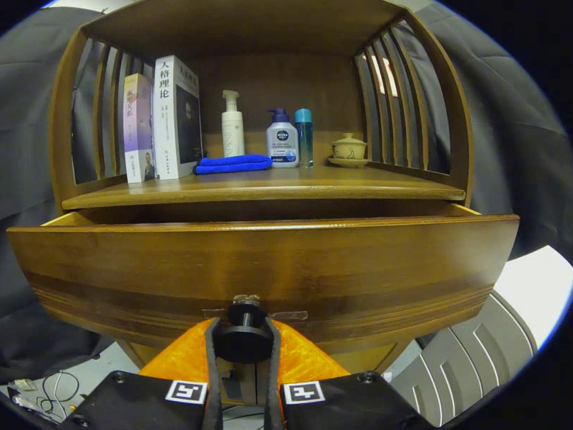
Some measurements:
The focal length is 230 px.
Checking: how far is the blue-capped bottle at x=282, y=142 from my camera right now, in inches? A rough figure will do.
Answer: Approx. 17 in
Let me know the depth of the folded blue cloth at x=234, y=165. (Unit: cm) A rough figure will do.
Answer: Approx. 39 cm
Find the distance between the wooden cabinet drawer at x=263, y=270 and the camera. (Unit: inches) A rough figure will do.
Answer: Approx. 5 in
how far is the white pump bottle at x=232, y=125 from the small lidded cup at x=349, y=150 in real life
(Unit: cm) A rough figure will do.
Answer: Approx. 24 cm
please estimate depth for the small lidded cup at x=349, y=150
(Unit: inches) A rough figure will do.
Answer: Approx. 17 in
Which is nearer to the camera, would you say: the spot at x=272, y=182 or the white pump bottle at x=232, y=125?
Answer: The spot at x=272, y=182
